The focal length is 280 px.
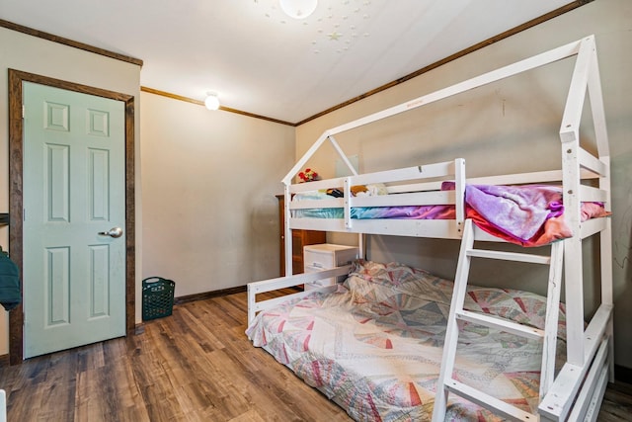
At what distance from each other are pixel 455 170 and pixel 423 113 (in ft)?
4.90

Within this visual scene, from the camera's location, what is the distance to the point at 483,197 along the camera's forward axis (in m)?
1.31

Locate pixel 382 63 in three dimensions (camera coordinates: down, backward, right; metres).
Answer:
(-1.35, -2.58, 0.61)

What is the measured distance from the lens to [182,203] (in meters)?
3.23

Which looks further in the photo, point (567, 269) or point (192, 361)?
point (192, 361)

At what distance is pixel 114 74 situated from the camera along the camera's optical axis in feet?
7.70

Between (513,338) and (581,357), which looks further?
(513,338)

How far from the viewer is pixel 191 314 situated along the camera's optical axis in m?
2.86

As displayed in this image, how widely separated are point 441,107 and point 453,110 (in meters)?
0.12

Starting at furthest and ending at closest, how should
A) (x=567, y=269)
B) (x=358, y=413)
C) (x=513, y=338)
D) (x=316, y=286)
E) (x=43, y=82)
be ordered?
(x=316, y=286), (x=43, y=82), (x=513, y=338), (x=358, y=413), (x=567, y=269)

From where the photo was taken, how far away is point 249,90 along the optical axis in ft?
10.2

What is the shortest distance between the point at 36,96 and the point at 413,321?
320 cm

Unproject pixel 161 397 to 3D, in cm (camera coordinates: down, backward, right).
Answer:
(105, -158, -87)

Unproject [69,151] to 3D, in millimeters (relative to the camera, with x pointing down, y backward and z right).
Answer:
(-454, -2146, -1887)

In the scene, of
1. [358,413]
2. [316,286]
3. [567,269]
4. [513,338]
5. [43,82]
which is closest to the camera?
[567,269]

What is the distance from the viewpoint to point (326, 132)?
2.83m

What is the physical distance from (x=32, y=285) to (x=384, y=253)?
2.91 meters

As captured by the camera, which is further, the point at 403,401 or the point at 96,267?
the point at 96,267

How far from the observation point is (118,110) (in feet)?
7.71

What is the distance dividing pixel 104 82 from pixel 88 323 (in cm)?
194

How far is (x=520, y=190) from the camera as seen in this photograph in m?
1.35

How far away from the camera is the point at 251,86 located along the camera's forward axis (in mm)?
3000

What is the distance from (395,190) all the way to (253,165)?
202cm
